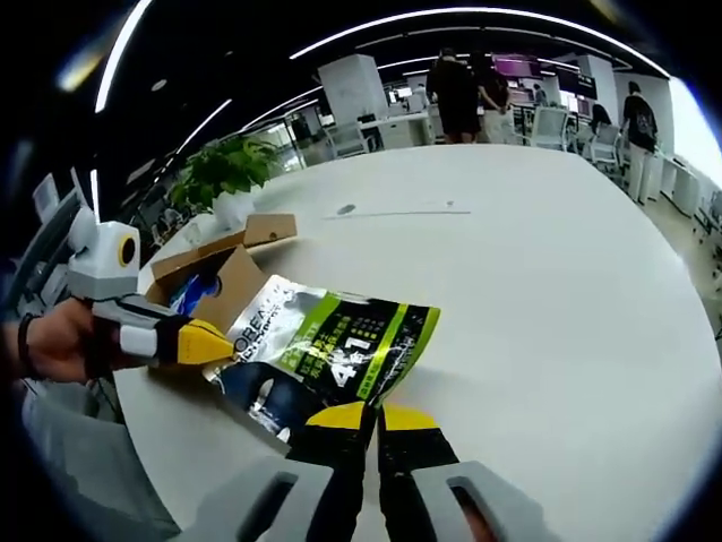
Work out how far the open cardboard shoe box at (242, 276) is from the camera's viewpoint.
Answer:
Approximately 10.9 in.
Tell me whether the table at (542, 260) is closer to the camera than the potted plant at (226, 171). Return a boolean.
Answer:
True
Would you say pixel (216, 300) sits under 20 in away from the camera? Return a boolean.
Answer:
True
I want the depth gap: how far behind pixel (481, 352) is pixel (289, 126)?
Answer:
Pixel (289, 126) sits 192.2 in further back.
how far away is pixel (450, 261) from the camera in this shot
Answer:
About 10.9 in.
